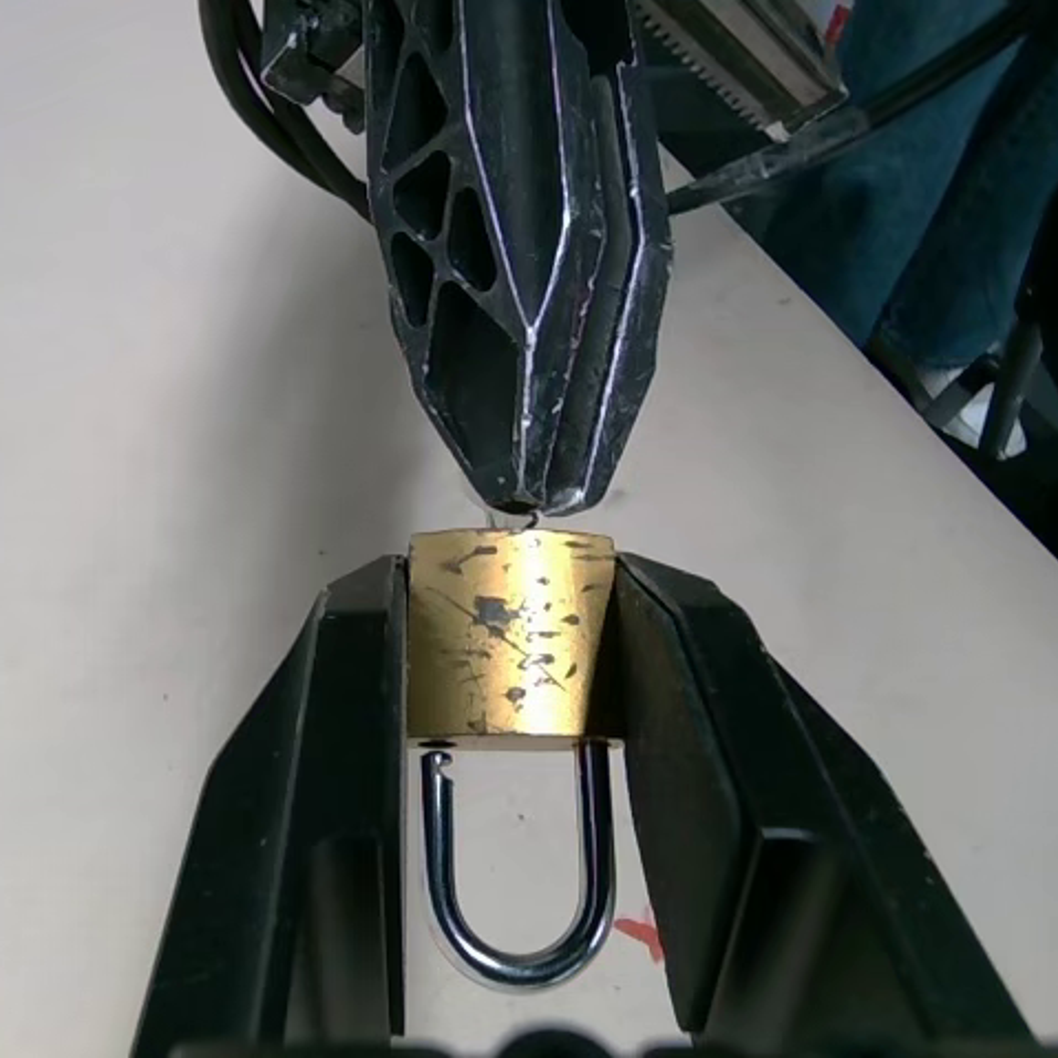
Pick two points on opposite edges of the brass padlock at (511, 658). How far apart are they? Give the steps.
Real size ≈ 2.2 cm
Edge pixels: (511, 531), (511, 736)
Size in pixels = 736 − 531 = 205 px
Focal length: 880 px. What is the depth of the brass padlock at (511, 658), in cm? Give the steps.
Depth = focal length × real size / size in pixels = 880 × 2.2 / 205 = 9.4 cm
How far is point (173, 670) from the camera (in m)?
0.23
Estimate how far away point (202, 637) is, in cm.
23.2
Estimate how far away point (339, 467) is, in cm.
26.7
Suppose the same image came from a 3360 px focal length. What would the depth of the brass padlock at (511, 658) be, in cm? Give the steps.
Depth = focal length × real size / size in pixels = 3360 × 2.2 / 205 = 36.1 cm
